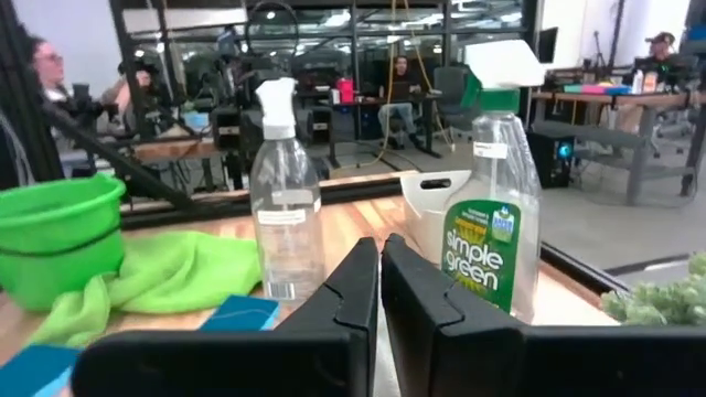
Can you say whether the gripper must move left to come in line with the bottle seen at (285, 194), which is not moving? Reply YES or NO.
YES
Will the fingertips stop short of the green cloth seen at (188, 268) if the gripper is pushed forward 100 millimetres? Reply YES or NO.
YES
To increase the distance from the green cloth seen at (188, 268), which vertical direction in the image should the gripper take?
up
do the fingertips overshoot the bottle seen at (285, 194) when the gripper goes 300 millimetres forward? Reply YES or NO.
YES
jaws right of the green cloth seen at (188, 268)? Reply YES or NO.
YES
